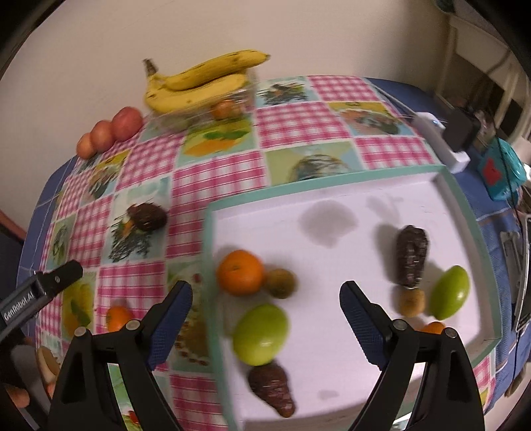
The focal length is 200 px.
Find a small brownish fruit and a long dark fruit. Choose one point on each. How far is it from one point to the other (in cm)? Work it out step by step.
Small brownish fruit: at (280, 283), depth ≈ 15.2 cm
Long dark fruit: at (412, 260), depth ≈ 13.7 cm
Difference across the image ≈ 11.3 cm
Depth difference = 15.2 - 13.7 = 1.5 cm
Straight-line distance = √(difference across the image² + depth difference²) = √(11.3² + 1.5²) = 11.4 cm
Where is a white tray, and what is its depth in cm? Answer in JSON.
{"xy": [365, 212], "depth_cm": 18.9}
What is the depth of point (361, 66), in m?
0.311
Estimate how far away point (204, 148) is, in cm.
25.9
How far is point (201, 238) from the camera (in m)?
0.206
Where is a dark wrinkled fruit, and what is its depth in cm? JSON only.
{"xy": [272, 386], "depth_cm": 11.0}
